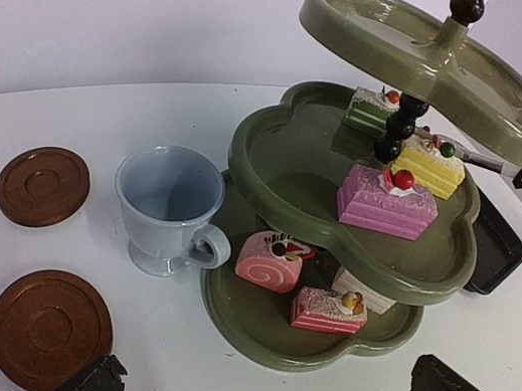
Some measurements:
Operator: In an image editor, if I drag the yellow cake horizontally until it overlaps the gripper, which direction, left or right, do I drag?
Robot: Left.
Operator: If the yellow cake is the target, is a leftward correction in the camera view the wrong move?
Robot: Yes.
